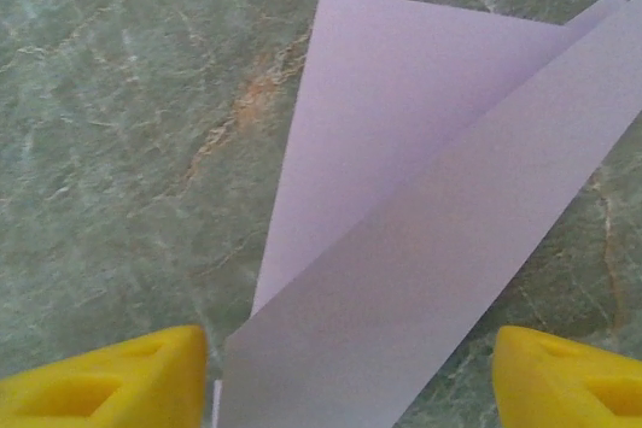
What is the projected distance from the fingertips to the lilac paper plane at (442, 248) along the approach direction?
0.9 cm

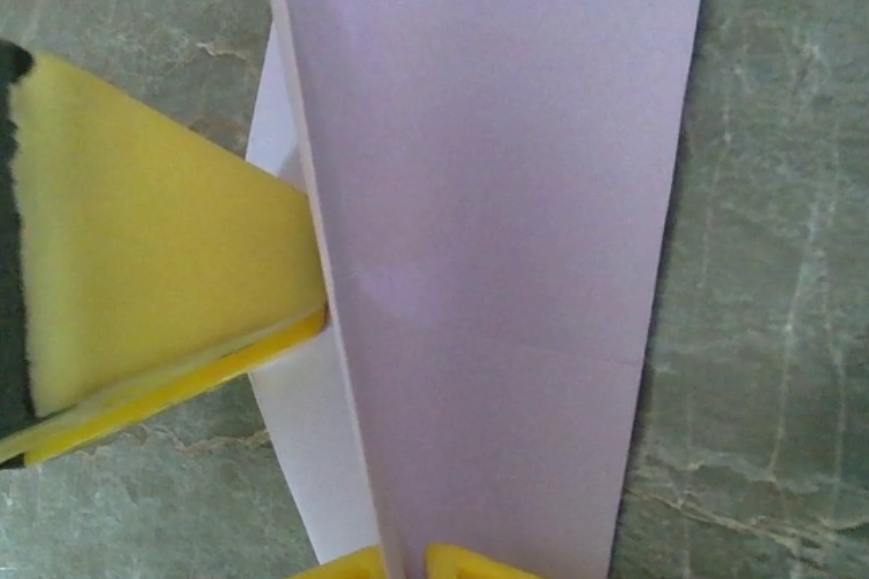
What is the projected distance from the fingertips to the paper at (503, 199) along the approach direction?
2.7 cm

